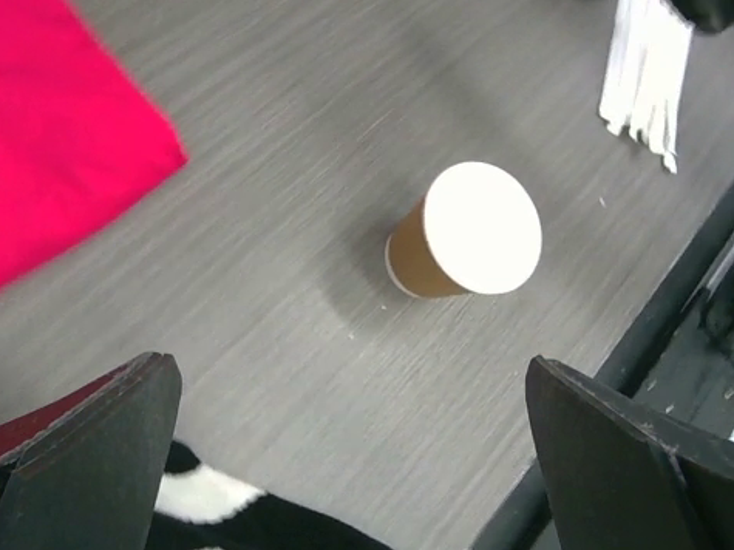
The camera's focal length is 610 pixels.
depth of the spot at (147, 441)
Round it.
About 0.13 meters.
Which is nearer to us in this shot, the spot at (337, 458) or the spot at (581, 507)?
The spot at (581, 507).
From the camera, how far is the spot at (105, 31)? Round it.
About 0.42 meters.
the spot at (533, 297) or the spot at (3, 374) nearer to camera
The spot at (3, 374).
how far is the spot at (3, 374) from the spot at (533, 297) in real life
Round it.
About 0.39 meters.
